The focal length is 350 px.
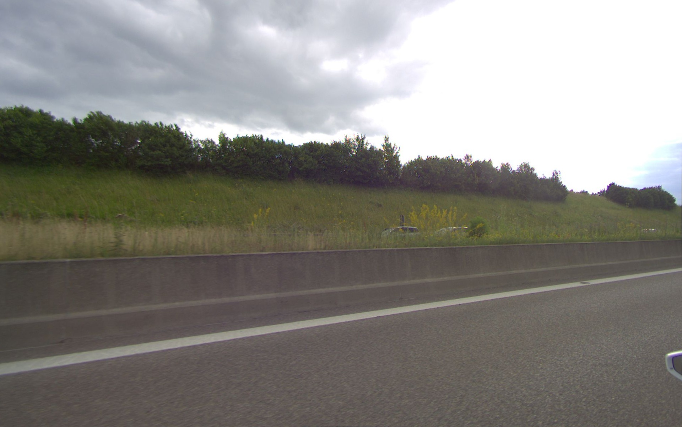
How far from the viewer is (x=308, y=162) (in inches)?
1732

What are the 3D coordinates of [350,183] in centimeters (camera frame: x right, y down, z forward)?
(101, -434, 4863)

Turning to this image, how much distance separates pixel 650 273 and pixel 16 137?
42.9 meters

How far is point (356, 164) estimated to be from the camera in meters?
47.7

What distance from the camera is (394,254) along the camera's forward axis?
6.72 metres

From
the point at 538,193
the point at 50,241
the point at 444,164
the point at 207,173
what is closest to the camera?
the point at 50,241

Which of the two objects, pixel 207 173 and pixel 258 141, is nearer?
pixel 207 173

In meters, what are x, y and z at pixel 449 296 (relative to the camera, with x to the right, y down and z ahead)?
(2.06, 1.51, 6.80)

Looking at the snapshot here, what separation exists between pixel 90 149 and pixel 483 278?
37768 mm

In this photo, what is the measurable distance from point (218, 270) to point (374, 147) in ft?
150

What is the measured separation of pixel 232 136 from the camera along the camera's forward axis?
42.6m

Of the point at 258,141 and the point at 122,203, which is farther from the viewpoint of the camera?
the point at 258,141

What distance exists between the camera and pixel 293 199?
38.7 metres

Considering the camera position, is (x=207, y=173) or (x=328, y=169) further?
(x=328, y=169)

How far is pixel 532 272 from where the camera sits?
8814mm

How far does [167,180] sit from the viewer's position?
1392 inches

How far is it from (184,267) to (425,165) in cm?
5224

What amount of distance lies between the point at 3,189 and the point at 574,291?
36843 mm

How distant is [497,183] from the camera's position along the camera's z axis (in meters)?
64.2

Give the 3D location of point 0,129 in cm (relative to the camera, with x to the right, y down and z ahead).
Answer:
(-2916, -707, 2975)

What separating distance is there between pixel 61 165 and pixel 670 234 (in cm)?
4368

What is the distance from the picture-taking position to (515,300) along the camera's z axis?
6661 mm

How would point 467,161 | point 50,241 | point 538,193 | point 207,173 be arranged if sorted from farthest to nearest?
point 538,193
point 467,161
point 207,173
point 50,241
